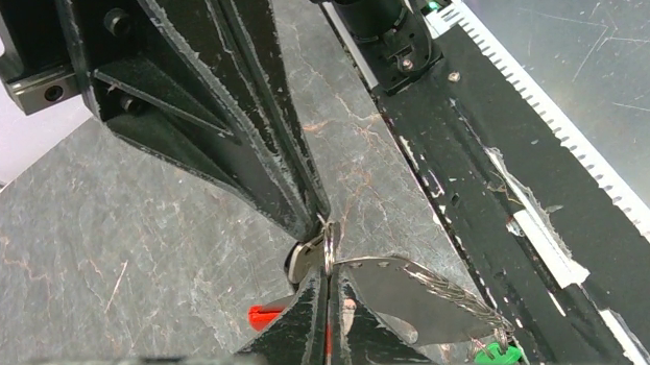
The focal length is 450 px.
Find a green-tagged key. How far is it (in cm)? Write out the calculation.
Pixel: (514, 349)
Endpoints: (476, 354), (522, 354)
Apparent span = 522 − 476 = 46 px
Physical span ≈ 3.2 cm
Depth = focal length × physical span / apparent span = 450 × 3.2 / 46 = 31.3 cm
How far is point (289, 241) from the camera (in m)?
0.46
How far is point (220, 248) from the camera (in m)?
0.51
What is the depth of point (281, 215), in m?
0.14
